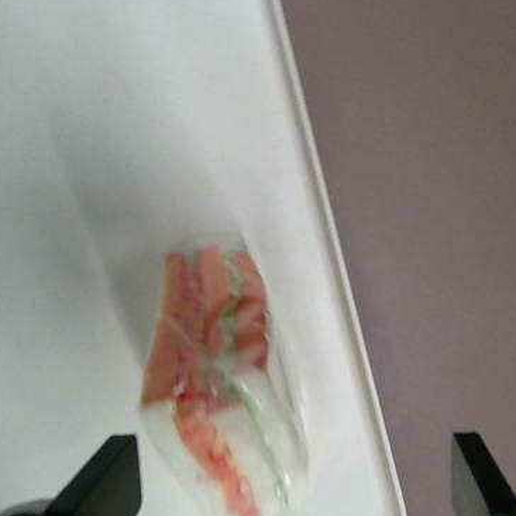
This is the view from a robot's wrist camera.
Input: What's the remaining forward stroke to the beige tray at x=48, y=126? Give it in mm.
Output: It's 139mm.
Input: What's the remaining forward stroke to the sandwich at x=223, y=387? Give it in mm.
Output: It's 65mm.
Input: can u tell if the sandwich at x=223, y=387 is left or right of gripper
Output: Confirmed: left.
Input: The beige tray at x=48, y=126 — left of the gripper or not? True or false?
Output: True
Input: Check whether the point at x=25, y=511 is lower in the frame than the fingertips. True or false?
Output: True.
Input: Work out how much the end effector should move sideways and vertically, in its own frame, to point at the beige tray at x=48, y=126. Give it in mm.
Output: Move 140mm to the left and 102mm up.
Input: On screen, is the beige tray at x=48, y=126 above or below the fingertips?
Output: In the 2D image, the beige tray at x=48, y=126 is above the fingertips.
